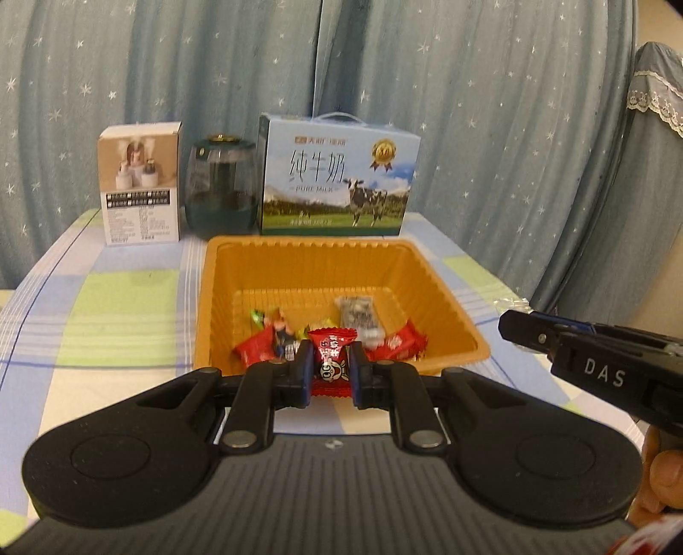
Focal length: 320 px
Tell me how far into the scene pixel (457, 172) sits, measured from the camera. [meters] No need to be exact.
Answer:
0.82 meters
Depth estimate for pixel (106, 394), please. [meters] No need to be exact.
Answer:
0.23 meters
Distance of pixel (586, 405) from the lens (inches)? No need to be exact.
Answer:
11 inches
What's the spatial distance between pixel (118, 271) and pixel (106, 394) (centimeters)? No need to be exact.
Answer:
22 centimeters
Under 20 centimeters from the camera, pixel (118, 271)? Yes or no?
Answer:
no
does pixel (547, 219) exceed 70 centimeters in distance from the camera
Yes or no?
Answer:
yes
